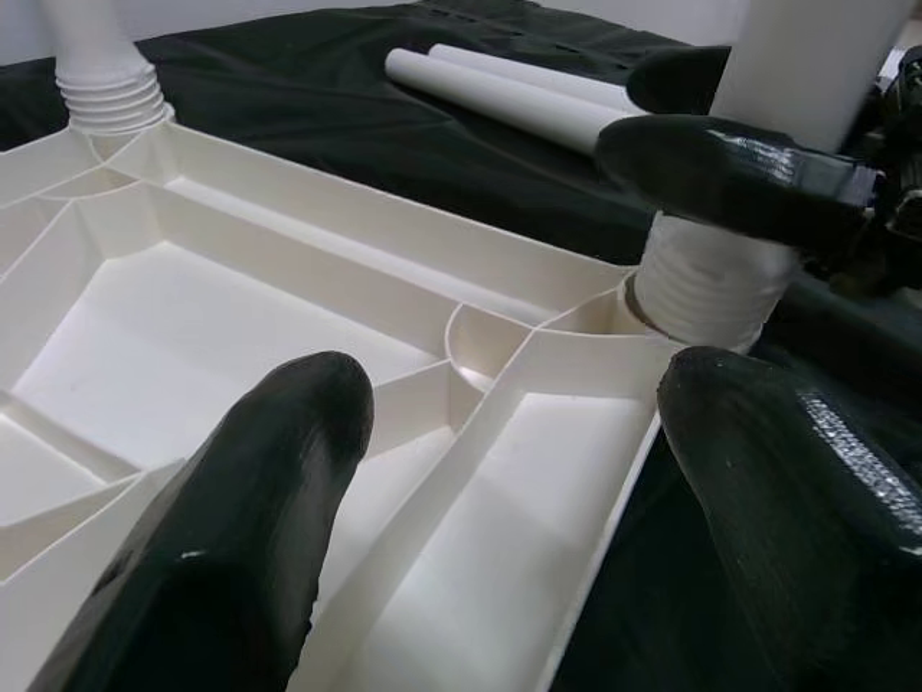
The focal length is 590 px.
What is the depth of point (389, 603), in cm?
16.4
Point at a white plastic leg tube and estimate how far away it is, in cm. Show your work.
Pixel: (568, 121)
Endpoints: (496, 119), (507, 80)
Apparent span = √((507 - 496)² + (119 - 80)²) = 41 px
True span ≈ 2.6 cm
Distance from the camera = focal length × true span / apparent span = 590 × 2.6 / 41 = 37.4 cm
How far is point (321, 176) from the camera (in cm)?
28.2
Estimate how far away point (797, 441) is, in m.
0.066
